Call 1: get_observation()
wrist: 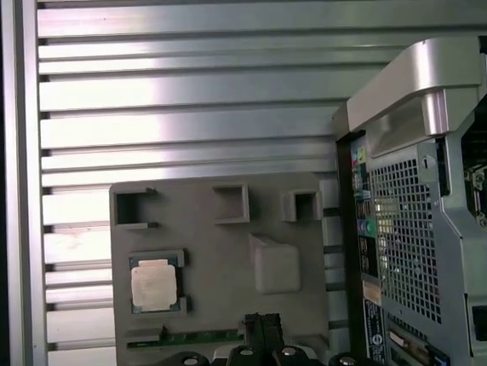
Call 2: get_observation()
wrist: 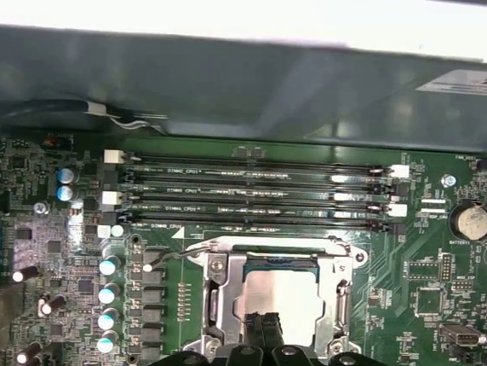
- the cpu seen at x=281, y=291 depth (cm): 18.1
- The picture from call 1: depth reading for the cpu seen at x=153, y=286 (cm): 32.4
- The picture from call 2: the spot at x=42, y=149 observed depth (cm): 17.7
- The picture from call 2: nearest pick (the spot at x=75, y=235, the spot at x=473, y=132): spot at x=473, y=132
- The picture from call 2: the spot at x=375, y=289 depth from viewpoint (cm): 19.5
